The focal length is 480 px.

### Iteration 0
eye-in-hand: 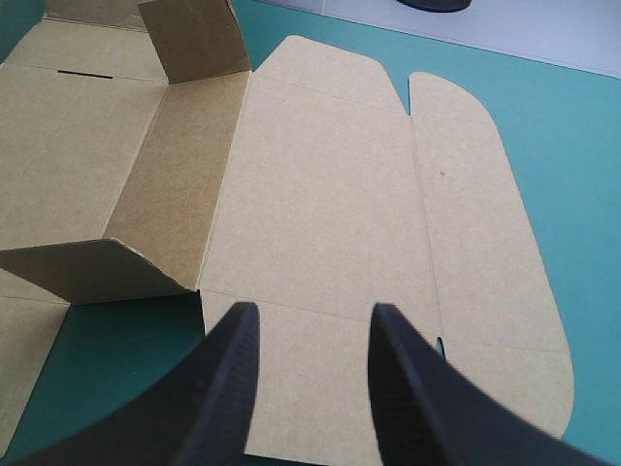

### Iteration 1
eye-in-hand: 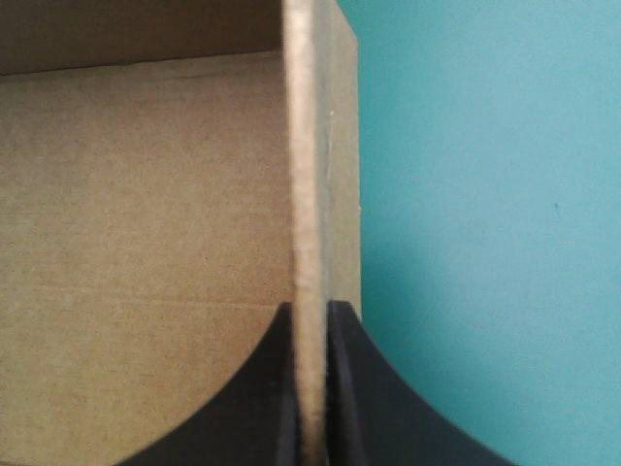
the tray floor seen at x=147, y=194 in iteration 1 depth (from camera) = 16.2 cm
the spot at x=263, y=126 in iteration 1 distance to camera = 15.4 cm
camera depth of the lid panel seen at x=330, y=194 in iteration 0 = 45.1 cm
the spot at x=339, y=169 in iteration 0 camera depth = 47.5 cm
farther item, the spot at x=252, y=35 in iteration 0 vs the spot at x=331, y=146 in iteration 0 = the spot at x=252, y=35 in iteration 0
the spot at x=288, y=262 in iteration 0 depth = 39.3 cm
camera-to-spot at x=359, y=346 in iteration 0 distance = 34.9 cm
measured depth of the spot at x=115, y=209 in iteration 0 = 40.4 cm
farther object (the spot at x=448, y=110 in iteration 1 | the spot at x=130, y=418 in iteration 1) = the spot at x=448, y=110 in iteration 1
